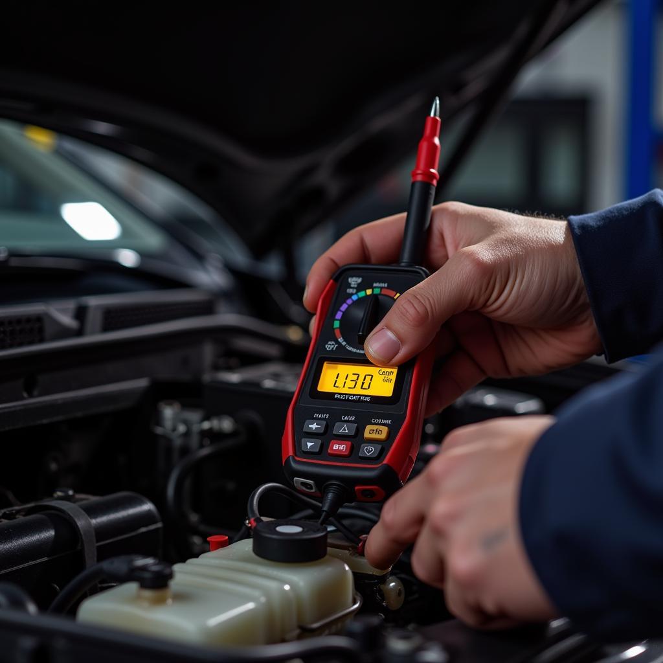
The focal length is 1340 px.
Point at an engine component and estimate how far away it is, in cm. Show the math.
Location: (235, 596)
Edges: (78, 614), (353, 584)
Span in pixels = sqrt((353 - 78)^2 + (614 - 584)^2) = 277 px
Real span ≈ 16.8 cm
Distance from the camera = focal length * real span / span in pixels = 1340 * 16.8 / 277 = 81.3 cm
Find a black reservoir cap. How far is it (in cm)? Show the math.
Location: (290, 540)
Edges: (253, 539), (326, 542)
Span in pixels = sqrt((326 - 253)^2 + (542 - 539)^2) = 73 px
Real span ≈ 4.7 cm
Distance from the camera = focal length * real span / span in pixels = 1340 * 4.7 / 73 = 86.3 cm
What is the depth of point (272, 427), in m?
1.165
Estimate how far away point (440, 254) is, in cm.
114.3
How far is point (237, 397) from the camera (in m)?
1.186
